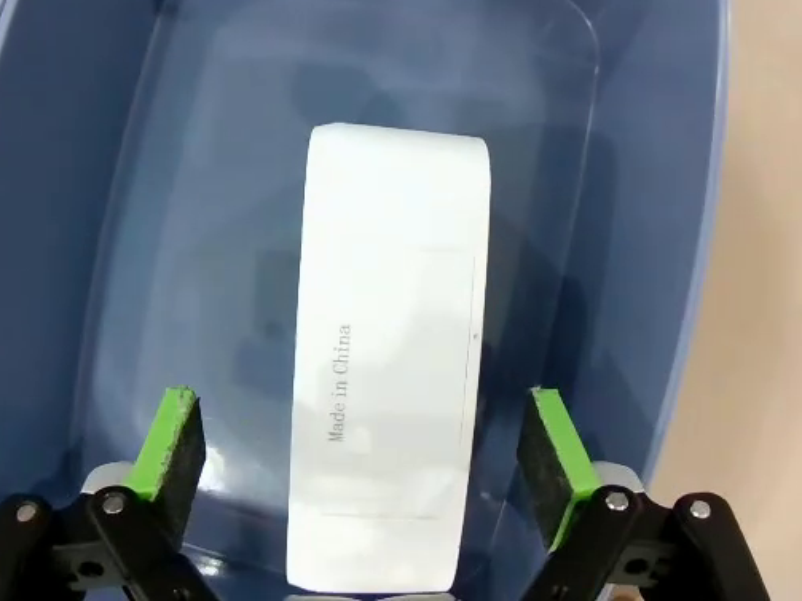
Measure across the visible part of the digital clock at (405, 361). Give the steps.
Physical size: about 4.5 cm
Endpoints: (295, 354), (478, 366)
Size in pixels = sqrt((478 - 295)^2 + (366 - 354)^2) = 183 px
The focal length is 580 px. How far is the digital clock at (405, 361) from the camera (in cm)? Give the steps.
Distance = focal length * physical size / size in pixels = 580 * 4.5 / 183 = 14.3 cm
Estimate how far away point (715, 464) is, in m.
0.212
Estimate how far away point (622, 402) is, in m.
0.146
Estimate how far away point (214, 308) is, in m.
0.220
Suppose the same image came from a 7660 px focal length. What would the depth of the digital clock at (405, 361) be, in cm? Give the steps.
Distance = focal length * physical size / size in pixels = 7660 * 4.5 / 183 = 188.4 cm
